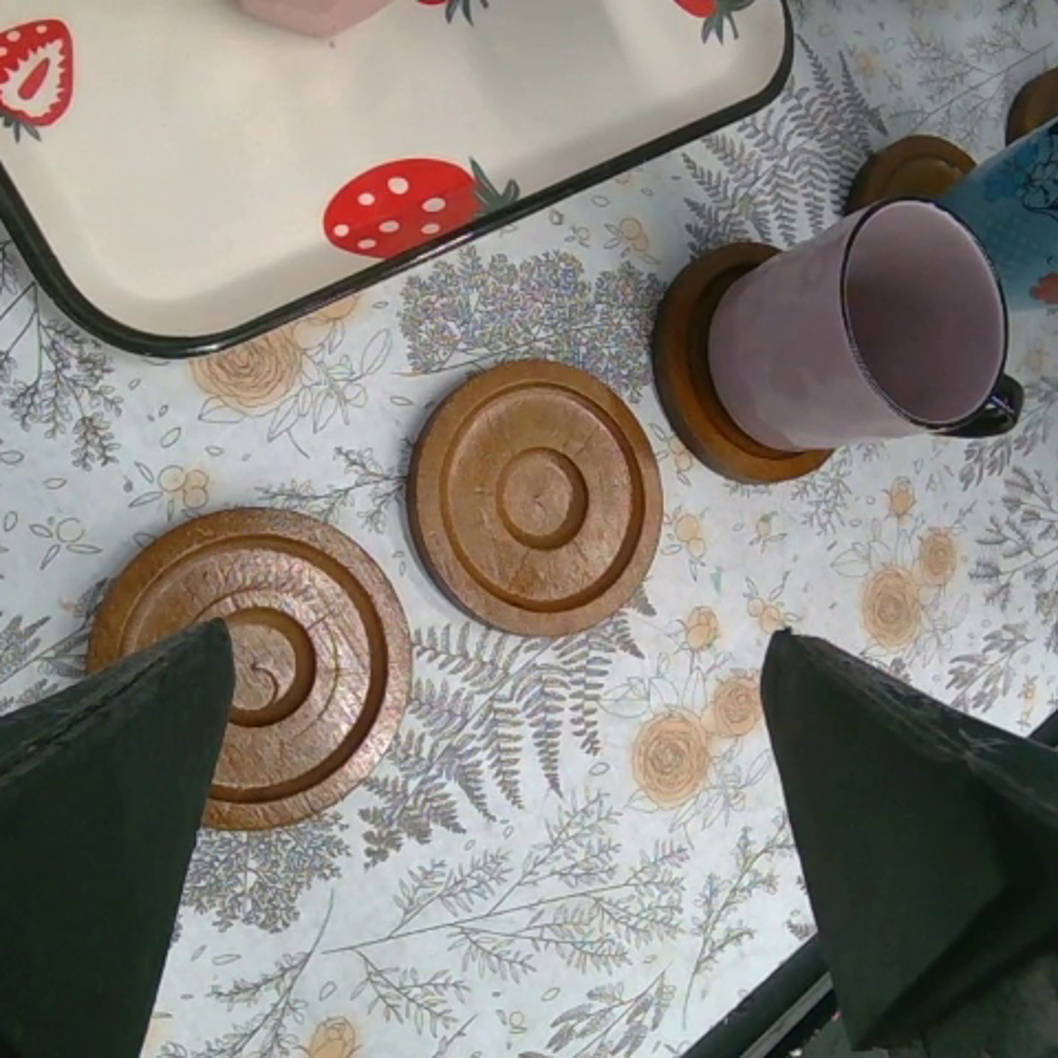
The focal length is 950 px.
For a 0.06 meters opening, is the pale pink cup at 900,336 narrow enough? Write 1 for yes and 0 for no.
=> 0
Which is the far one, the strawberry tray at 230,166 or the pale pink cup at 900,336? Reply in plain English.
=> The pale pink cup is farther.
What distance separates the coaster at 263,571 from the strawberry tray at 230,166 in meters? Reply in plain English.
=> Estimated: 0.145 meters.
